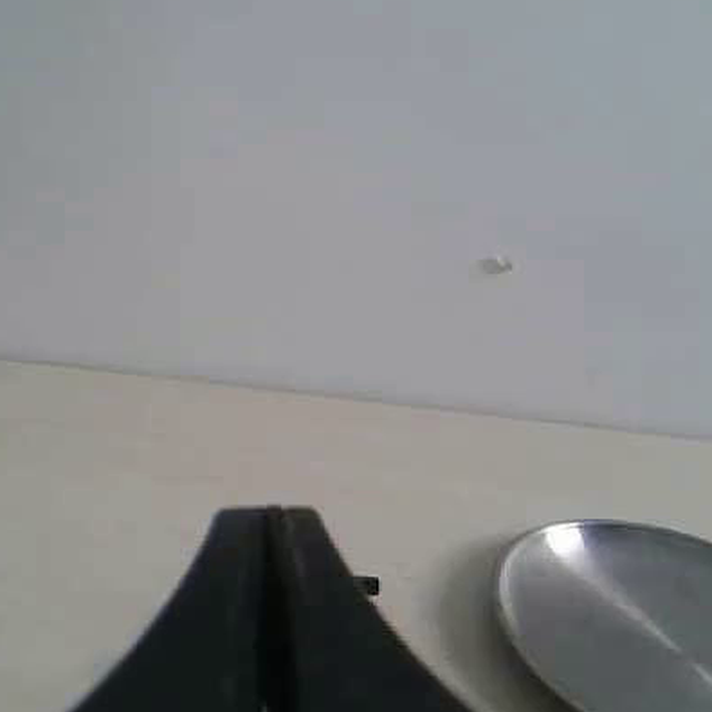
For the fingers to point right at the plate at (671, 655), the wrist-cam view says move down.
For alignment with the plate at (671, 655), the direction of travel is right.
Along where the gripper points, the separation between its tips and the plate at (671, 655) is 0.272 meters.
